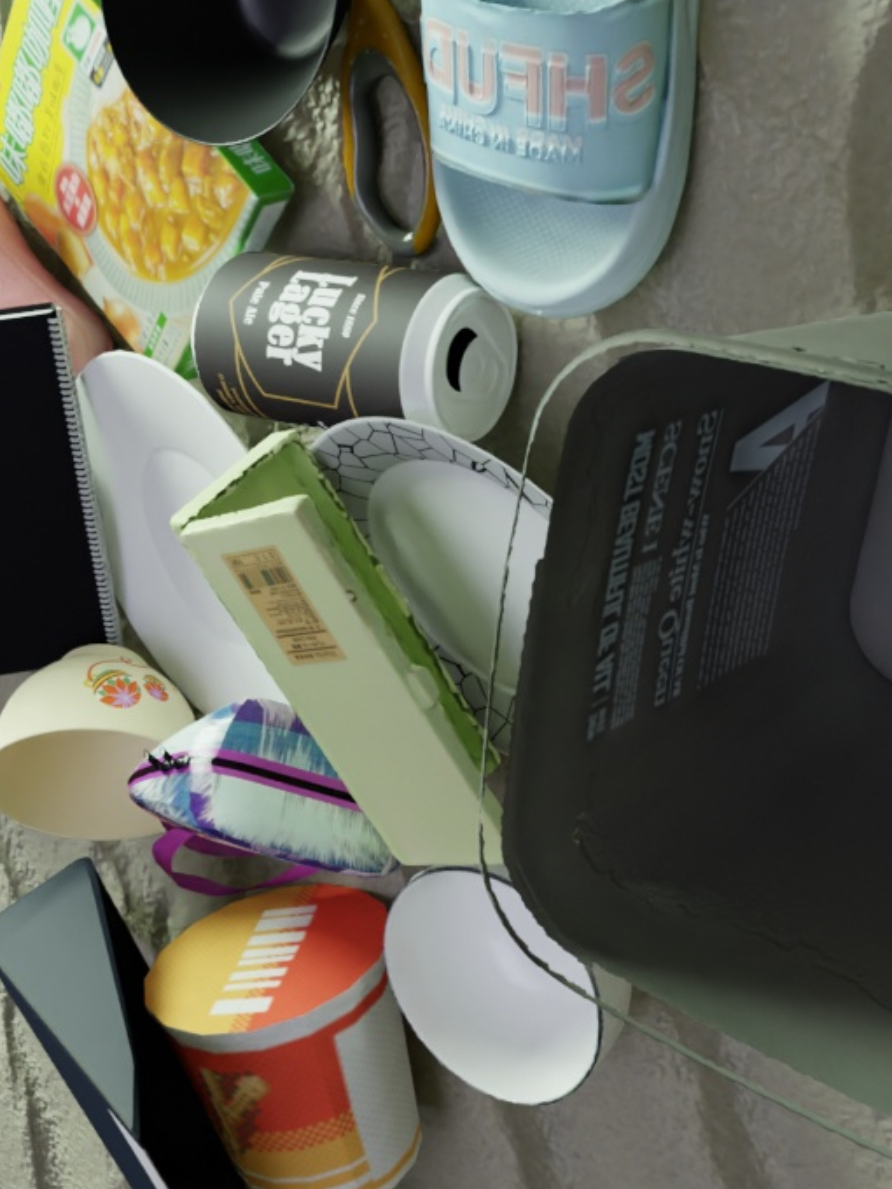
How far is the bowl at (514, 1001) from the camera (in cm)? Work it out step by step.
Edges: (393, 902), (593, 1069)
Real size ≈ 11.6 cm
Apparent size = sqrt((593 - 393)^2 + (1069 - 902)^2) = 261 px
Focal length ≈ 1600 px
Distance from the camera = focal length * real size / apparent size = 1600 * 11.6 / 261 = 71.1 cm
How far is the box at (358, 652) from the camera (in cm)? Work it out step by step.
Edges: (235, 466), (503, 871)
Real size ≈ 20.4 cm
Apparent size = sqrt((503 - 235)^2 + (871 - 466)^2) = 486 px
Distance from the camera = focal length * real size / apparent size = 1600 * 20.4 / 486 = 67.2 cm
